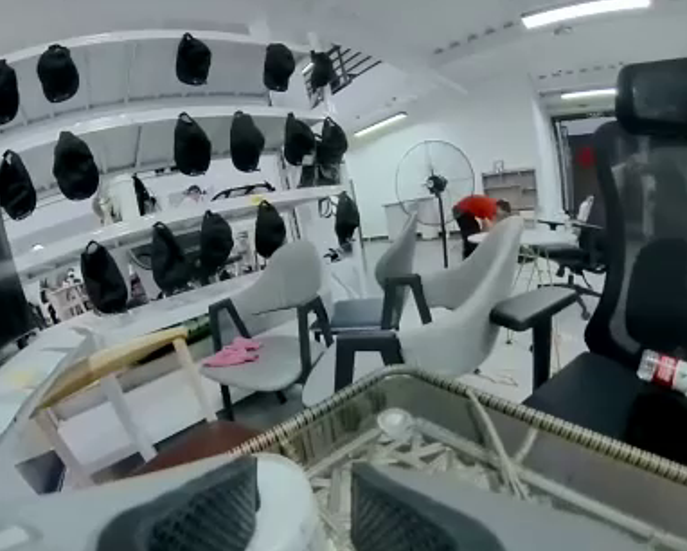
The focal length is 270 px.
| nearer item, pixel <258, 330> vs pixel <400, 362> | pixel <400, 362> |
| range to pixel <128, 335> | 82.8 centimeters |
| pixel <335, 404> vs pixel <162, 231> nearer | pixel <335, 404> |
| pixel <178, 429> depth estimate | 93.8 centimeters |
